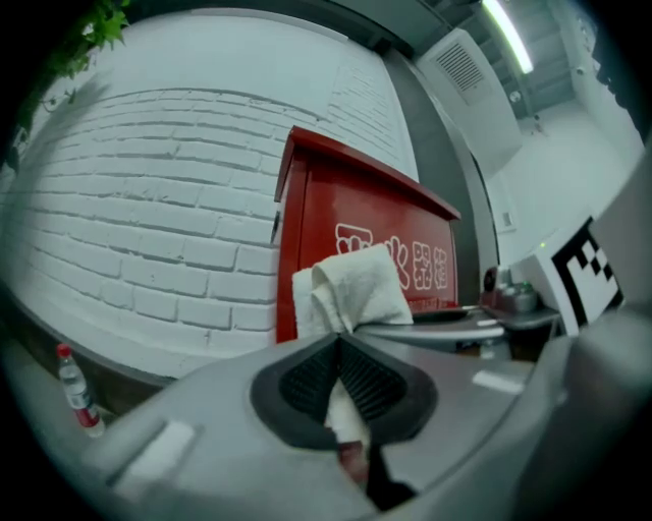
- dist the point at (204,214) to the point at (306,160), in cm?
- Around 28.9 centimetres.
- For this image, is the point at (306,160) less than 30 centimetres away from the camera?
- Yes.
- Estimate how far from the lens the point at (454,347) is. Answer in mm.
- Around 65 millimetres.
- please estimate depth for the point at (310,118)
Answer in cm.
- Around 42.4 centimetres.
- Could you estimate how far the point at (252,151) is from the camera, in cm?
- Around 33.6 centimetres.
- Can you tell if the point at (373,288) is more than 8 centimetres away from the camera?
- Yes.
